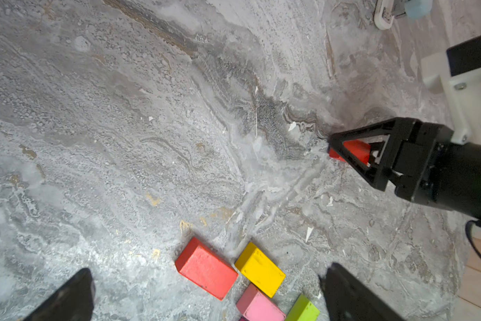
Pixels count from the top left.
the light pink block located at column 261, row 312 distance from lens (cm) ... 25.6
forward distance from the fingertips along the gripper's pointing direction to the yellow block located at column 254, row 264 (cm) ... 10.3
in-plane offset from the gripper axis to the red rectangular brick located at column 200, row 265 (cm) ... left 0.8; down 10.5
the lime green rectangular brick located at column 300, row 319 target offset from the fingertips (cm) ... right 11.0; down 21.9; forward 10.0
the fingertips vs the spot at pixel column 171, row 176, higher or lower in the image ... lower
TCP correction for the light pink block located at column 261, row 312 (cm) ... right 5.6; down 18.3
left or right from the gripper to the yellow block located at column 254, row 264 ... right
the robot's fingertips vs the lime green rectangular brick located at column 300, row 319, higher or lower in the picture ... higher
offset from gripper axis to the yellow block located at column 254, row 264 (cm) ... right 4.7; down 12.9
